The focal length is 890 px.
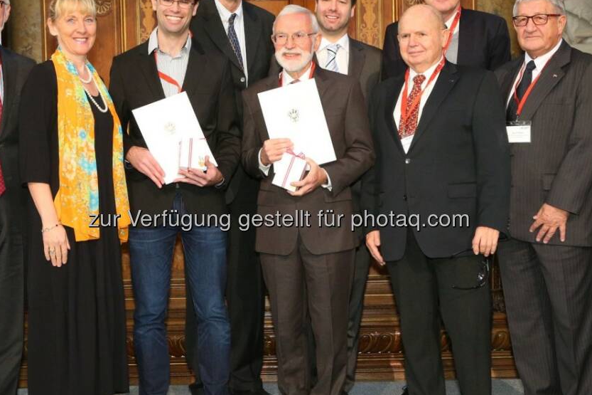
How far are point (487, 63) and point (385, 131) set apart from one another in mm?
749

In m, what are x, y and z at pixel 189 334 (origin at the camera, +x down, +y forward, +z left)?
(0.59, 3.87, 0.46)

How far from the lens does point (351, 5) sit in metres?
3.72

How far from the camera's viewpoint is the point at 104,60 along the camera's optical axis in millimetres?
5809

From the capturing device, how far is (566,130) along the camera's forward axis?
325 centimetres

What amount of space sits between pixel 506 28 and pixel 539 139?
0.70 metres

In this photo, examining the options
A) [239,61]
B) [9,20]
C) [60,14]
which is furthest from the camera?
[9,20]

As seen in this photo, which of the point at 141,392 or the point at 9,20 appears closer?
the point at 141,392

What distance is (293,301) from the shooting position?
333 centimetres

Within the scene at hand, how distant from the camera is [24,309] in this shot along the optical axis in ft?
11.2

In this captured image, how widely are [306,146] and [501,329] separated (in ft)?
5.79

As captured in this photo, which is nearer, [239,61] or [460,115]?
[460,115]

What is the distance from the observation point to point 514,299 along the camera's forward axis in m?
3.40

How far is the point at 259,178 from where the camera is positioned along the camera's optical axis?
11.0 ft

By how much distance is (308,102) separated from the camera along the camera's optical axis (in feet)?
10.5

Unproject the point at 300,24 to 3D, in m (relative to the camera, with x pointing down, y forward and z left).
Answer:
(-0.62, 3.18, -0.02)

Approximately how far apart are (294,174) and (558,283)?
104cm

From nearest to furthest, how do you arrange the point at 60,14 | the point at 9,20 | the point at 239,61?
1. the point at 60,14
2. the point at 239,61
3. the point at 9,20

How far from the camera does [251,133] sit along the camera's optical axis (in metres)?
3.38

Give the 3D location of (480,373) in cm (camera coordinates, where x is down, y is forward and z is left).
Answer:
(63, 327, -67)

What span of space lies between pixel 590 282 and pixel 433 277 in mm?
584

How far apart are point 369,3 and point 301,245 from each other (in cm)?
289

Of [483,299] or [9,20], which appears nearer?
[483,299]
